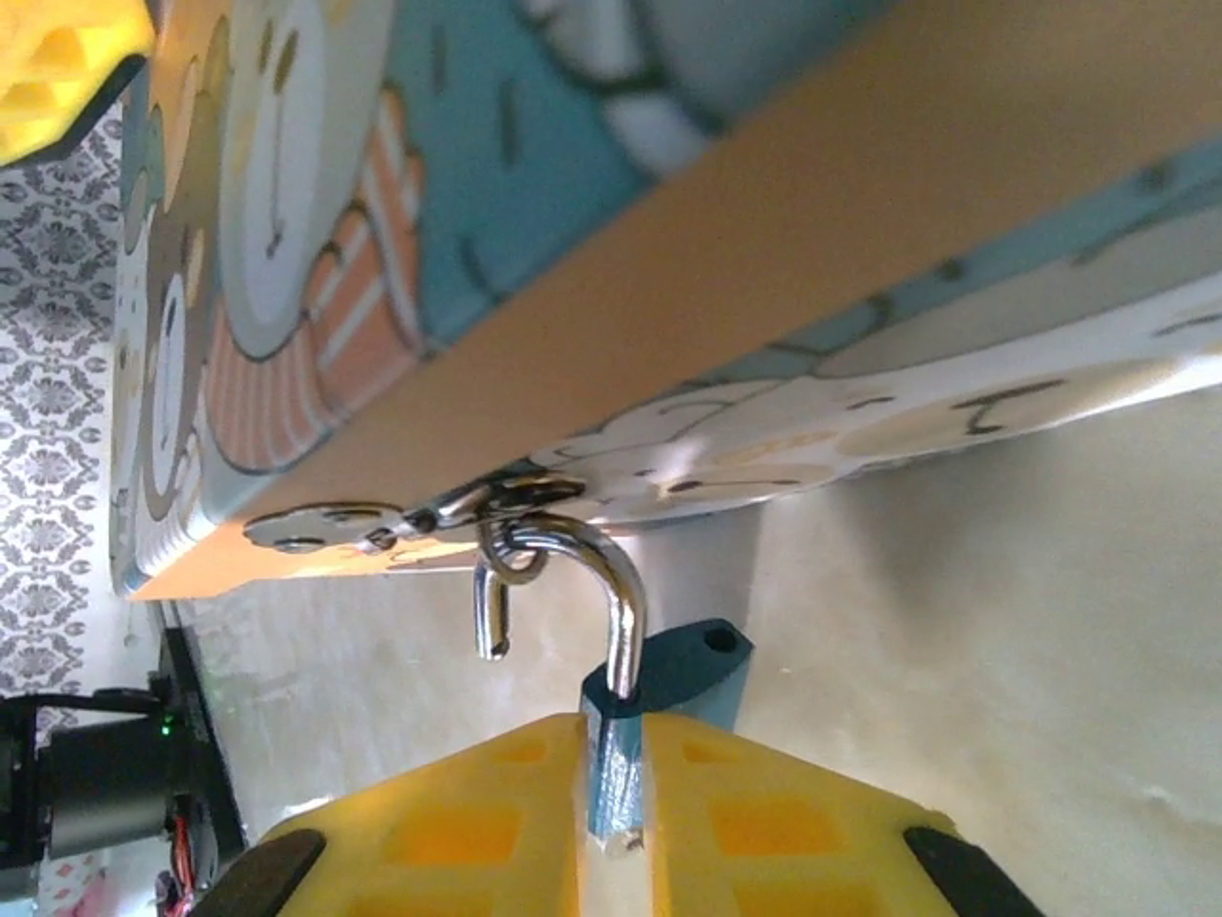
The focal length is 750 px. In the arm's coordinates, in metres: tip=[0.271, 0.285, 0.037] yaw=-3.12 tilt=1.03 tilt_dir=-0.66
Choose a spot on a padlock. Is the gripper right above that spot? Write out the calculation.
Padlock: pixel (694, 663)
Where the gripper would land: (619, 749)
Offset right in the image ≈ -0.001 m
Offset up in the image ≈ 0.010 m
Image right, in the arm's axes = (cos(yaw), sin(yaw)) = (cos(-3.12), sin(-3.12)) = (-1.000, -0.022)
Image up, in the arm's axes = (-sin(yaw), cos(yaw)) = (0.022, -1.000)
Move = offset right * image right + offset up * image up = -0.001 * (-1.000, -0.022) + 0.010 * (0.022, -1.000) = (0.001, -0.010) m
New position = tip + move = (0.271, 0.285) + (0.001, -0.010) = (0.272, 0.275) m
Distance to move = sqrt(0.001^2 + (-0.010)^2) = 0.010 m
Lined up (within 0.02 m)? 0.010 < 0.02, so yes
